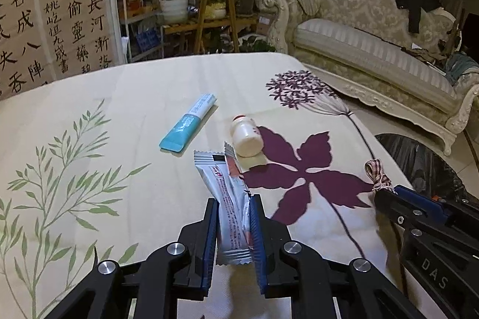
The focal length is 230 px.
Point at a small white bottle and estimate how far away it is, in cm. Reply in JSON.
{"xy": [248, 141], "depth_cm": 19.7}
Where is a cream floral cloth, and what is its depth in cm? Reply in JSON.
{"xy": [60, 171], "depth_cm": 18.1}
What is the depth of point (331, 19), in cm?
162.8
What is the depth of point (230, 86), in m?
0.302
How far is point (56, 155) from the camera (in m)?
0.196
